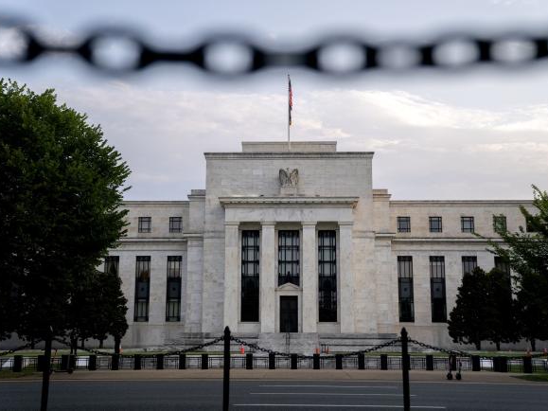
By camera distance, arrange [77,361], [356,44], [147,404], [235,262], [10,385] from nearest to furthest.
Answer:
[356,44] < [147,404] < [10,385] < [77,361] < [235,262]

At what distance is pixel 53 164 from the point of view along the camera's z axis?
31.5m

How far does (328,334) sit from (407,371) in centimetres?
4494

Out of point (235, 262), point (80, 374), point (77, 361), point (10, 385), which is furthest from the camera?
point (235, 262)

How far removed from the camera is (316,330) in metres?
61.0

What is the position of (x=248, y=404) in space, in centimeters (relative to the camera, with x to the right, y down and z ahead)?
(-76, 590, 1926)

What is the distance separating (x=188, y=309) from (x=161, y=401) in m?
45.6

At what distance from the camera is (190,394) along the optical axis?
2221 cm

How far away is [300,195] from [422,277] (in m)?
16.0

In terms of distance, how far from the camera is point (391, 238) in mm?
67903

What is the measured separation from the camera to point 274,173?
66564 mm

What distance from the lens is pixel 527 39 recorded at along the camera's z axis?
3.66 meters

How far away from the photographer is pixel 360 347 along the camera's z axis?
5891 centimetres

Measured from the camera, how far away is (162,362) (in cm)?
3549

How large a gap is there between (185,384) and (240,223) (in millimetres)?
37111

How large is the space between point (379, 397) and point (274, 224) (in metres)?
41.3

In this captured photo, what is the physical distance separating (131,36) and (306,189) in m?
62.4

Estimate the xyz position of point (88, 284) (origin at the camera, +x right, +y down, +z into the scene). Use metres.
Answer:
(-10.96, 4.67, 38.46)

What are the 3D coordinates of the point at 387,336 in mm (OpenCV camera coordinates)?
(10770, 12432, 61509)

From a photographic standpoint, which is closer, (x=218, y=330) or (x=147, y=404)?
(x=147, y=404)

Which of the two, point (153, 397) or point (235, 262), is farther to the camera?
point (235, 262)

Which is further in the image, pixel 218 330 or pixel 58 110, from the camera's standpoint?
pixel 218 330

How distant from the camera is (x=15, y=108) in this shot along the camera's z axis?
31.9 m
